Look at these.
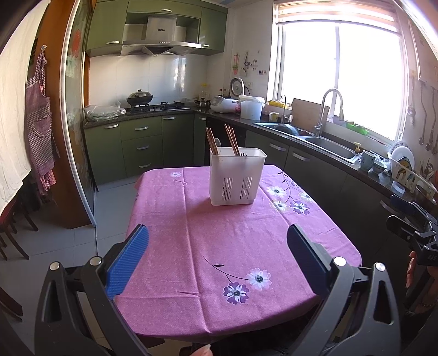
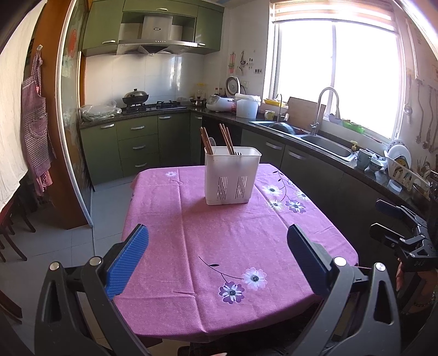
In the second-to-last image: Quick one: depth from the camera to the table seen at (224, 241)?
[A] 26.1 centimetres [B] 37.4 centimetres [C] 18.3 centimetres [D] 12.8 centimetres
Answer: B
